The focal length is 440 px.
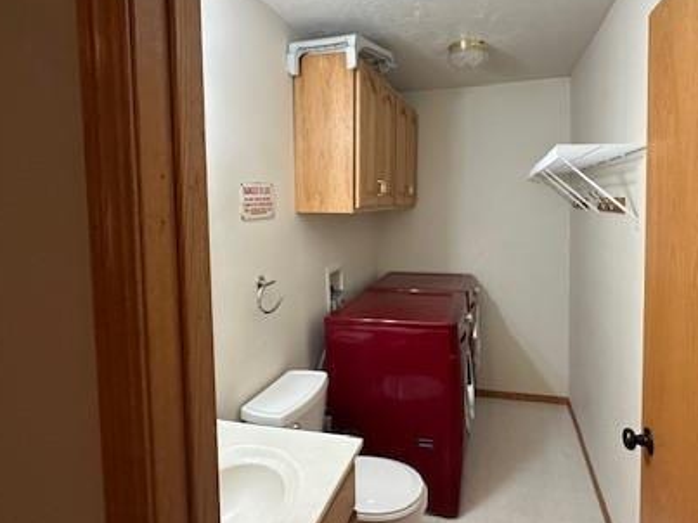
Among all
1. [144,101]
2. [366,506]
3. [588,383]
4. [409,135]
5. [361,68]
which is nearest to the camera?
[144,101]

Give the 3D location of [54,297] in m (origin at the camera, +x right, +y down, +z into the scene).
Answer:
(-0.35, 0.04, 0.55)

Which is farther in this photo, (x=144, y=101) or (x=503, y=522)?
(x=503, y=522)

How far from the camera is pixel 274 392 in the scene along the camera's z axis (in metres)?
1.85

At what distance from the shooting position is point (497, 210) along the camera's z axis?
3189mm

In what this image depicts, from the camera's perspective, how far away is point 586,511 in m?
2.15

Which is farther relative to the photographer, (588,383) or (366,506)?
(588,383)

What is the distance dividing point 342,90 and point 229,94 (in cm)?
58

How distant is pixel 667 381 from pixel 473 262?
2.39m

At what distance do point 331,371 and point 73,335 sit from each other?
1.71m

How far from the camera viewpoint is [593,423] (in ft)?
7.54

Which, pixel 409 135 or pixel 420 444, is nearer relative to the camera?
pixel 420 444

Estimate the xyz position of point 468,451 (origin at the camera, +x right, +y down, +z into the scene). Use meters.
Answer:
(0.74, 1.14, 2.72)

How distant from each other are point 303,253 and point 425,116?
5.48 feet

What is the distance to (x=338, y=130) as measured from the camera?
200cm

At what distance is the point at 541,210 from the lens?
307cm

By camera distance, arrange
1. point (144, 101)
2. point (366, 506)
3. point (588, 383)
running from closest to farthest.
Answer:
point (144, 101) < point (366, 506) < point (588, 383)

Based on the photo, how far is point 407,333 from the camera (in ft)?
6.70

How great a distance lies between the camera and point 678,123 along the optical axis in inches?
33.5

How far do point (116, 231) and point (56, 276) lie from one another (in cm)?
12

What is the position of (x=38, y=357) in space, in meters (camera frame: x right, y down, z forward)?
(-0.37, 0.11, 0.57)

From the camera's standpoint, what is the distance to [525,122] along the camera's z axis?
300cm

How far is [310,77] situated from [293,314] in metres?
1.13
